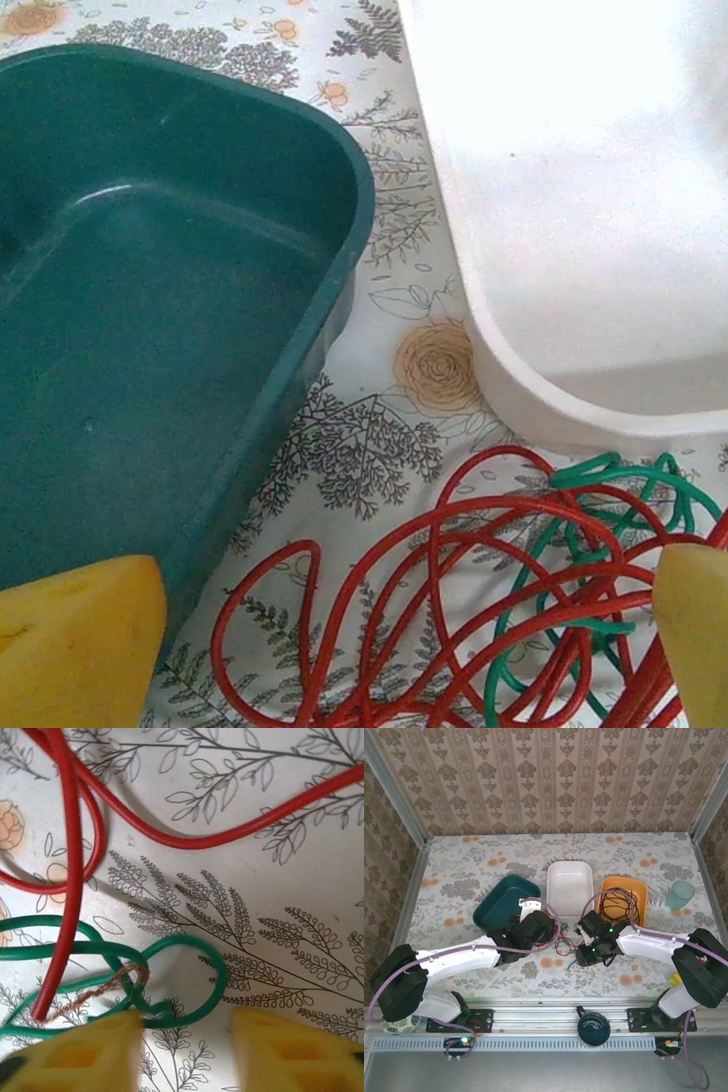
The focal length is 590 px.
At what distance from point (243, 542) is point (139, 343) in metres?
0.090

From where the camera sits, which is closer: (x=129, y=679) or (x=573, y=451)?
(x=129, y=679)

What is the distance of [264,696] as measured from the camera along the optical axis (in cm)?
18.6

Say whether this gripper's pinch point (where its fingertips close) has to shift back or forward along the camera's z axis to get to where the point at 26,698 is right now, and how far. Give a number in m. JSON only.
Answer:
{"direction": "back", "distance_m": 0.029}

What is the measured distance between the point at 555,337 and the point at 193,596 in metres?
0.161

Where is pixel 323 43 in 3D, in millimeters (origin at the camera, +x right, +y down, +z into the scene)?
(-22, -174, 321)

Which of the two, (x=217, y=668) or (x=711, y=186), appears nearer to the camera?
(x=217, y=668)

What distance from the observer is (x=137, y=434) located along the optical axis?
223 mm

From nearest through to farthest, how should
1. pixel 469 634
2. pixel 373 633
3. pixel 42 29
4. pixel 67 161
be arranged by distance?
pixel 469 634 < pixel 373 633 < pixel 67 161 < pixel 42 29

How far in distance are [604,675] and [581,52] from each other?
294mm

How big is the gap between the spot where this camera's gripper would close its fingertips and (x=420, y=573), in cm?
11.3

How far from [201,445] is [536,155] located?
0.199 metres

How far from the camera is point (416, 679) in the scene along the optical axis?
186 mm

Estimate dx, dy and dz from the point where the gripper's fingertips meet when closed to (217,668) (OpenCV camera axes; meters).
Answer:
(-0.050, 0.056, 0.083)

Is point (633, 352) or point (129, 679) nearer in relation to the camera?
point (129, 679)

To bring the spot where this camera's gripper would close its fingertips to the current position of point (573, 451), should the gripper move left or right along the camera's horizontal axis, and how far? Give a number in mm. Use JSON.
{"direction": "right", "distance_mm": 65}

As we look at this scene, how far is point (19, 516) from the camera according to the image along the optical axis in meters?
0.212

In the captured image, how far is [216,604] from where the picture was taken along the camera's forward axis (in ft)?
0.651

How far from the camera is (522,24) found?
31.3cm

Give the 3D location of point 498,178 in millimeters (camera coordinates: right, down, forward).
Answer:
(62, -86, 270)

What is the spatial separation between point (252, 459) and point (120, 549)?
0.261 feet

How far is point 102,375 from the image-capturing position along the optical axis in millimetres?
234

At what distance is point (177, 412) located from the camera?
0.741 ft

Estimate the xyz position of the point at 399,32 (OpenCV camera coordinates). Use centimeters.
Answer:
(2.0, -18.2, 32.2)

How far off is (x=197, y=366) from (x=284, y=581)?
0.088 meters

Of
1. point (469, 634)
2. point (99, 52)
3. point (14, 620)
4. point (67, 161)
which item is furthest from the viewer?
point (67, 161)

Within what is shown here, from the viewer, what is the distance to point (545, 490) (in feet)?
0.687
